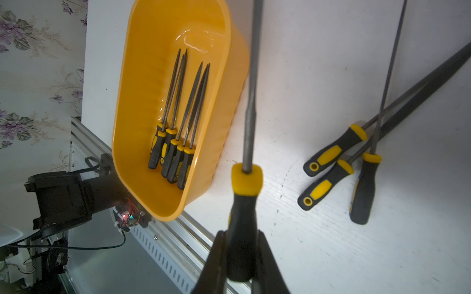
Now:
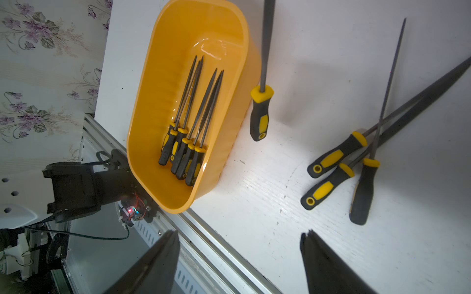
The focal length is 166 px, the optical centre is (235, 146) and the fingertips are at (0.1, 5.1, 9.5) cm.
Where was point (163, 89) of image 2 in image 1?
[148, 87]
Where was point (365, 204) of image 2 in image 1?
[366, 202]
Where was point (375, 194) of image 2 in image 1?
[377, 191]
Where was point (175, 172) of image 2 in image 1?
[166, 176]
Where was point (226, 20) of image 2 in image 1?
[208, 7]
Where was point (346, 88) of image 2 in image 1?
[342, 77]
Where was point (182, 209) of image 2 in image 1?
[174, 216]
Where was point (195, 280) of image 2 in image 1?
[192, 281]
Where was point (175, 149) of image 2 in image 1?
[164, 151]
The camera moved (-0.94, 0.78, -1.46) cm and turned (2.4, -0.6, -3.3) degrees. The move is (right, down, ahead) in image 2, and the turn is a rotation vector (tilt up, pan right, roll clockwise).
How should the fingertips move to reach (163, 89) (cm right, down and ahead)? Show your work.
In image 1: (148, 87)
Lens distortion: small
Corrected for the turn = (148, 87) rotated by (-2.4, 0.6, 3.3) degrees = (155, 90)
Disparity in x = 155 - 163 = -8 px, too small to triangulate
Depth by eye ≈ 28.0 cm
Right of the camera ≈ -12.2 cm
Down from the camera ≈ -9.0 cm
From the fingertips = (right, down, depth) - fingertips = (-12.2, -9.0, 28.0) - (0.1, 5.1, 9.5) = (-12.3, -14.1, 18.5) cm
Between the fingers? no
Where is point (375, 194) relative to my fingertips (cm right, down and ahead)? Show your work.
In image 1: (377, 191)
Lens distortion: small, but non-square pixels can throw off triangulation
Depth by eye ≈ 16.2 cm
Right of the camera ≈ 13.7 cm
Down from the camera ≈ 4.4 cm
From the fingertips = (right, down, depth) - fingertips = (13.7, 4.4, 16.2) - (0.1, 5.1, 9.5) = (13.6, -0.7, 6.7) cm
Between the fingers? no
